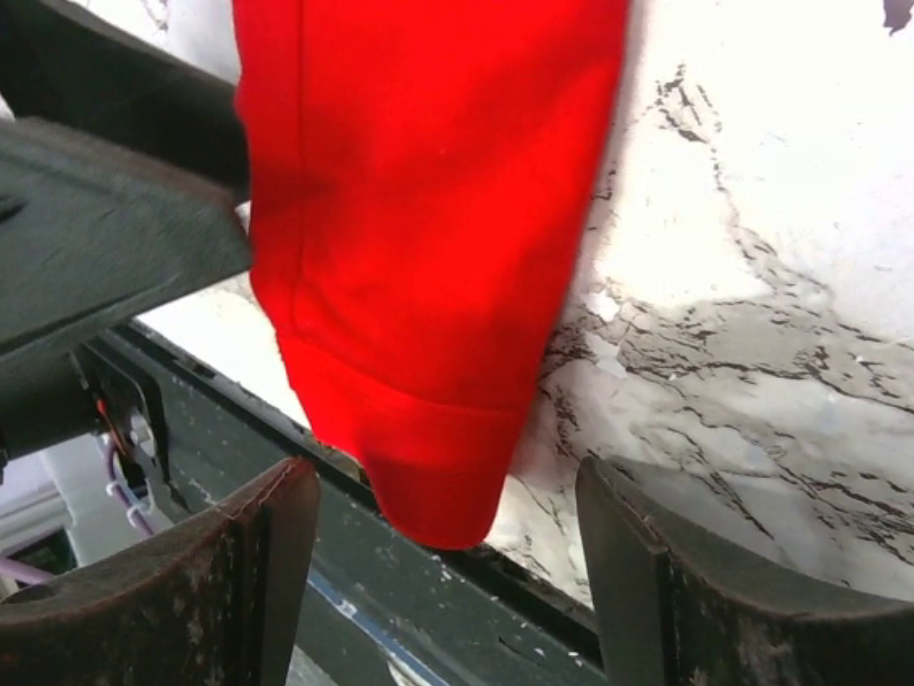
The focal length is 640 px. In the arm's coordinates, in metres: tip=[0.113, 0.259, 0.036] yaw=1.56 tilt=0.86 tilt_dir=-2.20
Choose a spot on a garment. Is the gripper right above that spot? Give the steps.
Garment: pixel (428, 136)
Spot straight below the gripper: (446, 474)
Offset right in the picture: about -0.006 m
Offset up in the picture: about 0.074 m
Picture right, in the arm's axes = (cos(yaw), sin(yaw)) = (cos(1.56), sin(1.56)) = (0.011, 1.000)
Picture up, in the arm's axes = (-sin(yaw), cos(yaw)) = (-1.000, 0.011)
Move = offset right * picture right + offset up * picture up = -0.006 * (0.011, 1.000) + 0.074 * (-1.000, 0.011) = (-0.074, -0.005) m
Target = tip + move = (0.113, 0.259) + (-0.074, -0.005) = (0.039, 0.254) m
Length of the move = sqrt((-0.074)^2 + (-0.005)^2) = 0.074 m
Lined up (within 0.02 m)? 0.074 >= 0.02, so no
